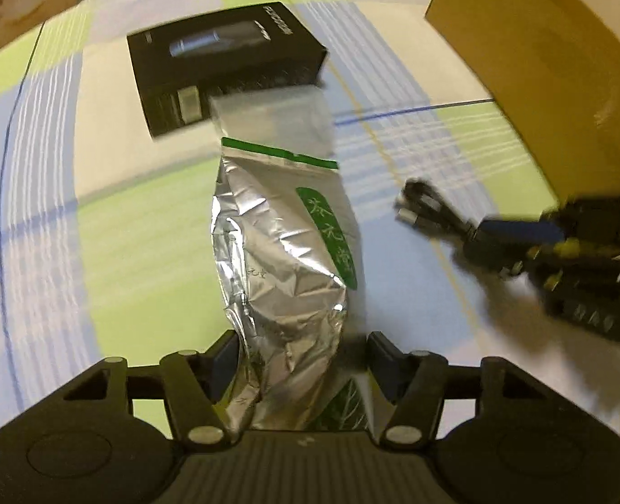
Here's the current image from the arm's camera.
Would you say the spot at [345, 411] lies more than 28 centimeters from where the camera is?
no
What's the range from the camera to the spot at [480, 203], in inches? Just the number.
9.4
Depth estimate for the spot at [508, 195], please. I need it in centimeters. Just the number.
24.7
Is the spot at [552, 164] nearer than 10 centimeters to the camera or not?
no
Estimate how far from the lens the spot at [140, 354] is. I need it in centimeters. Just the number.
16.4
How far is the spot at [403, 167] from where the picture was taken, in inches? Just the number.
9.2
